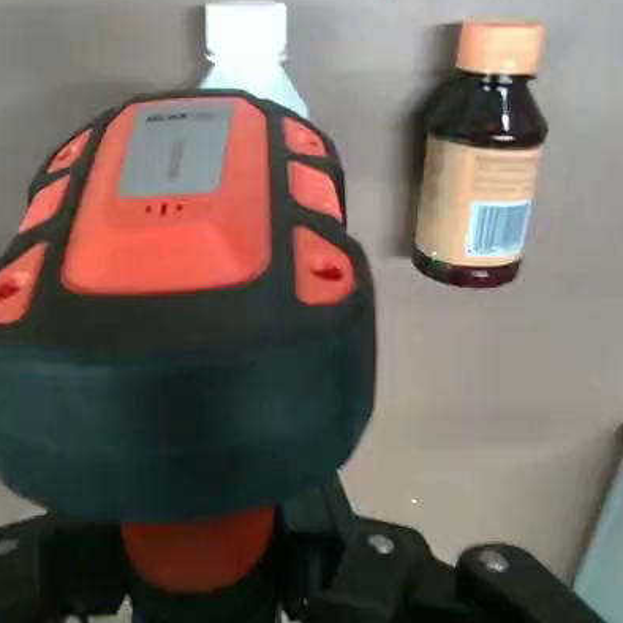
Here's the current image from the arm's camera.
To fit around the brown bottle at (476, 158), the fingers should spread 4.1 centimetres.
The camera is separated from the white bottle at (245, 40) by 20.9 centimetres.
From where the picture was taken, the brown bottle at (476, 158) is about 22.3 centimetres away.
